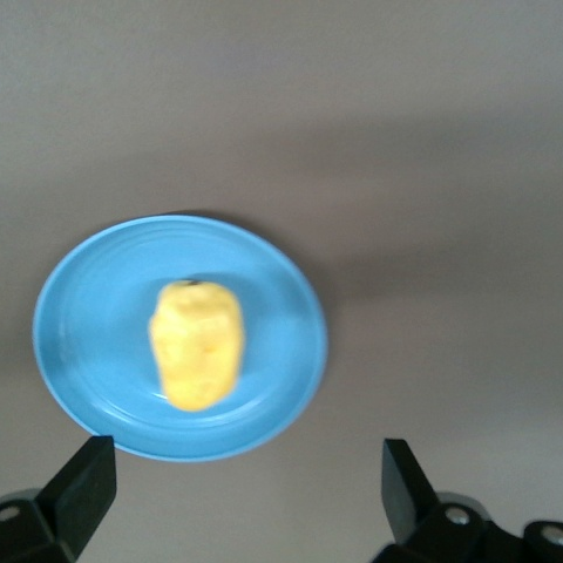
The gripper should back off from the blue plate at 81,294; which way should it move sideways? Answer: Right.
In the camera view, which way is the potato at 197,344 from the blue plate at 81,294: left or right? Answer: Right.
Would the gripper fingertips overshoot the blue plate at 81,294 given a forward move of 40 centimeters? Answer: Yes.
